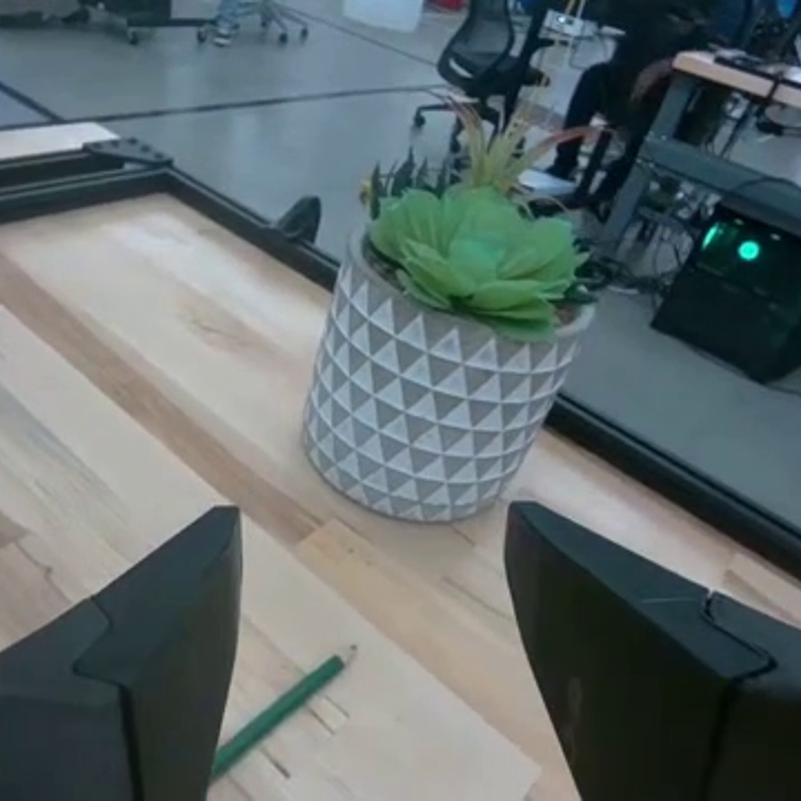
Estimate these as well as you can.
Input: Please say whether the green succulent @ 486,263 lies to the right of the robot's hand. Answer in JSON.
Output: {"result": true}
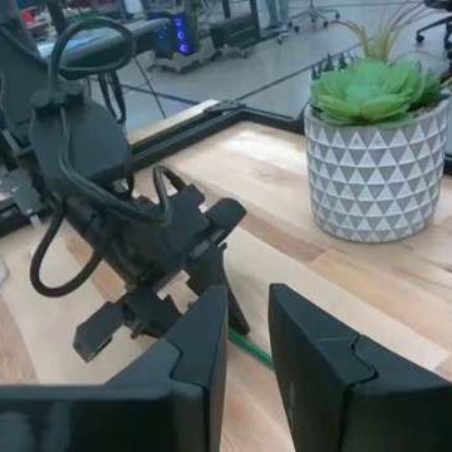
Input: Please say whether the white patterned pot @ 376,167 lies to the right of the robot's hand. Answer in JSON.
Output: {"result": true}
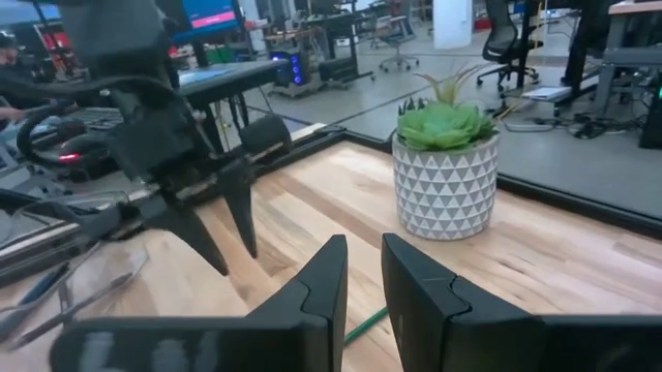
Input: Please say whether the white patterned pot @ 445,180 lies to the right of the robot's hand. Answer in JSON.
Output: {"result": true}
